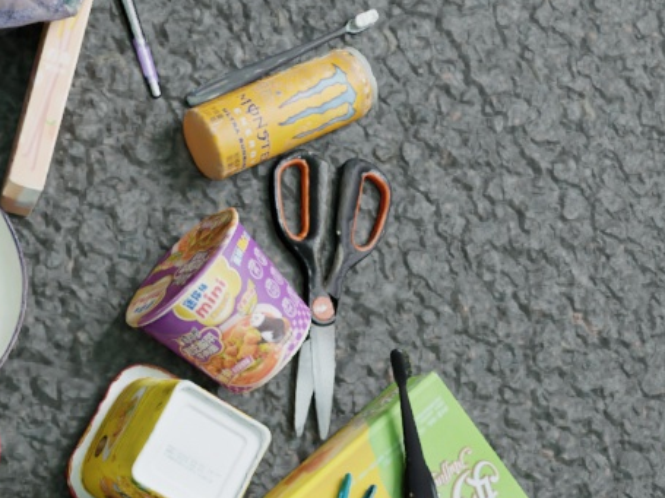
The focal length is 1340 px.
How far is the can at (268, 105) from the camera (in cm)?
102.5
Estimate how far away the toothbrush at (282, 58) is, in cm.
105.7
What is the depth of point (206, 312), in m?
0.918
